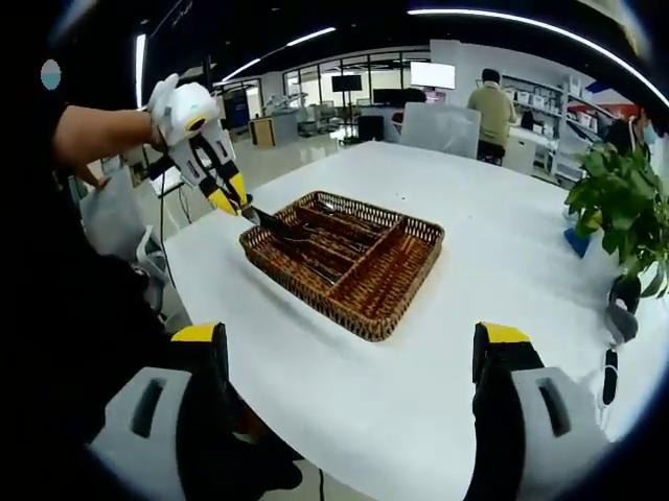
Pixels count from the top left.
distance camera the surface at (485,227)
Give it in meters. 0.50 m
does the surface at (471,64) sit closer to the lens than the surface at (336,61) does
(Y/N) Y
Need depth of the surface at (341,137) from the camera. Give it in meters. 4.78 m
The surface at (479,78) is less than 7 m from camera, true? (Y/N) Y
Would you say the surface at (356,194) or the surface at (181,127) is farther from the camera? The surface at (356,194)
